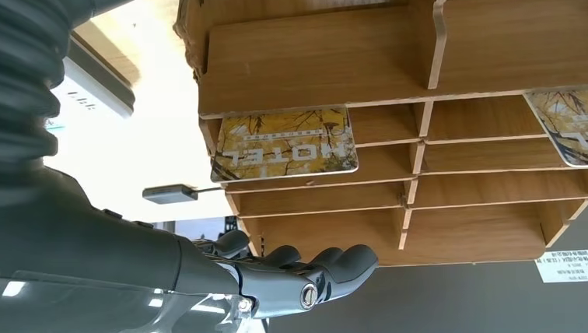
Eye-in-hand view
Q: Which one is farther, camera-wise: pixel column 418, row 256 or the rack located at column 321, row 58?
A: pixel column 418, row 256
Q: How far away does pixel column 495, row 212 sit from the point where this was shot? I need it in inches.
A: 9.4 in
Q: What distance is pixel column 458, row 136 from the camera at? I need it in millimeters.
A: 157 mm
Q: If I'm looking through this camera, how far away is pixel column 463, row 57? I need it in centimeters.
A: 14.4 cm
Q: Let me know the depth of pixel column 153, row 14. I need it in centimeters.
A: 19.6 cm
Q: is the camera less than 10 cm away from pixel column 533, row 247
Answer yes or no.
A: no
